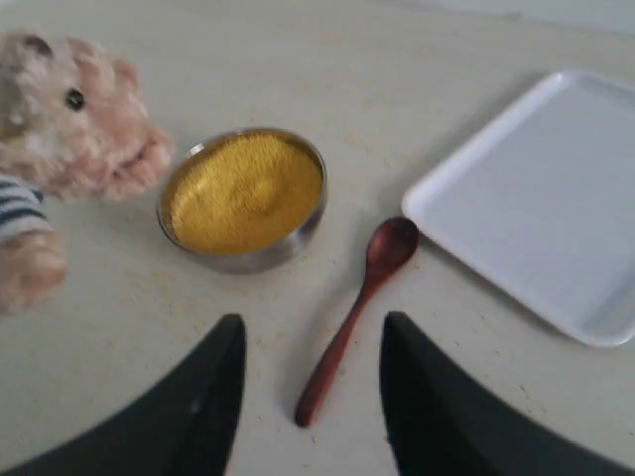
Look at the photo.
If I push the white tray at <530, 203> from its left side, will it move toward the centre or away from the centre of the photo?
away from the centre
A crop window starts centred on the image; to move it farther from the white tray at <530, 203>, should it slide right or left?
left
